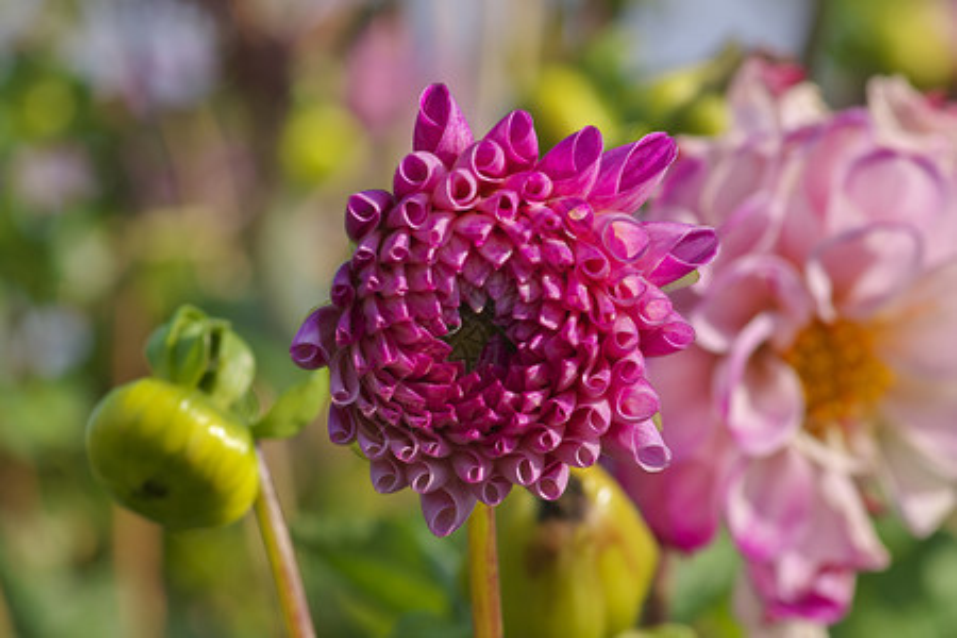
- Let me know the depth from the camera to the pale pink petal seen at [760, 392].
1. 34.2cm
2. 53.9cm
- 1
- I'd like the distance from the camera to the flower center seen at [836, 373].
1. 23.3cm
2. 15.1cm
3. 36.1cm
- 3
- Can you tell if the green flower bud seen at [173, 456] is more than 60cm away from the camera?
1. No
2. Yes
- 1
